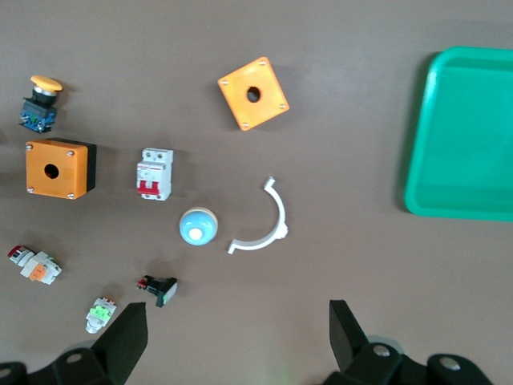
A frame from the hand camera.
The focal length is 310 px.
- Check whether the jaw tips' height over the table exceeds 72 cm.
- No
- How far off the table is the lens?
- It's 51.2 cm up.
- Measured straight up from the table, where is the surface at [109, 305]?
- It's 1.6 cm up.
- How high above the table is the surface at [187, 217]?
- Its height is 2.3 cm.
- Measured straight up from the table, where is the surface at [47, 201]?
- Its height is 0.0 cm.
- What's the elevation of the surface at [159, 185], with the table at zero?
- It's 6.6 cm up.
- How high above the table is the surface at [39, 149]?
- It's 6.5 cm up.
